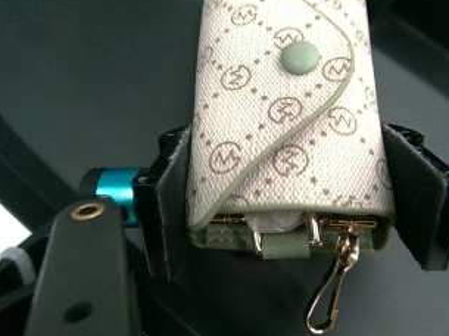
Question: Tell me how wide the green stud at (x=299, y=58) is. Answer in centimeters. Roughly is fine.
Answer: 1 centimeter

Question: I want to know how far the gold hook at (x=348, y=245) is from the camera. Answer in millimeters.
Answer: 85 millimeters

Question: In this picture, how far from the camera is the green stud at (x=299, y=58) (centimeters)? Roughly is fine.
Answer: 9 centimeters

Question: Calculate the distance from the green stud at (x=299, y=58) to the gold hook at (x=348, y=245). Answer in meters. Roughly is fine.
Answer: 0.05 meters

